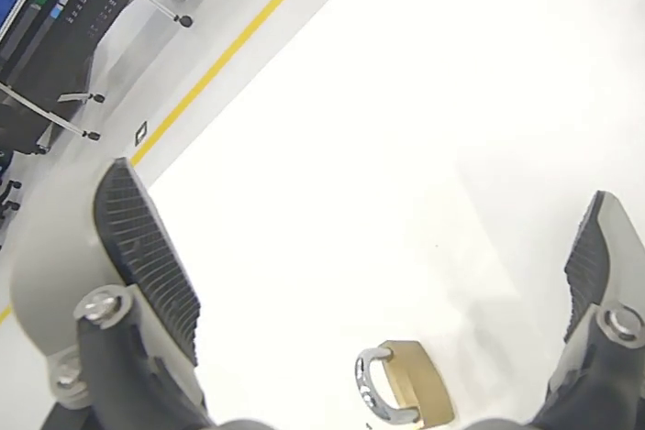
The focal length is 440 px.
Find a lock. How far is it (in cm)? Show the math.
Location: (424, 402)
Opposite edges: (382, 343), (418, 428)
Apparent size = √((418 − 382)² + (428 − 343)²) = 92 px
Actual size ≈ 4.2 cm
Depth = focal length × actual size ÷ apparent size = 440 × 4.2 ÷ 92 = 20.1 cm
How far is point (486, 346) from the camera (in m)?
0.228
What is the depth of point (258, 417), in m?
0.301
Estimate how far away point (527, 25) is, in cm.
27.9
